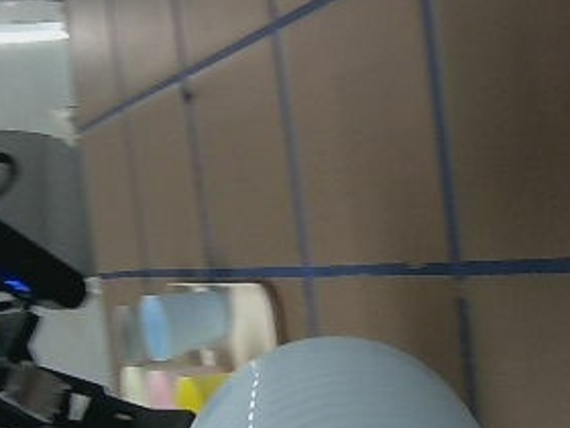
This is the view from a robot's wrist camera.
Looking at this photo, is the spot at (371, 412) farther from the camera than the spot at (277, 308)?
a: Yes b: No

b

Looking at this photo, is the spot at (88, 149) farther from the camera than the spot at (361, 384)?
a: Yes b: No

a

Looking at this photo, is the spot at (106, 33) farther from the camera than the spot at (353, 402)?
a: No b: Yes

b

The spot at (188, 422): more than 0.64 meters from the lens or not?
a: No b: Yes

a

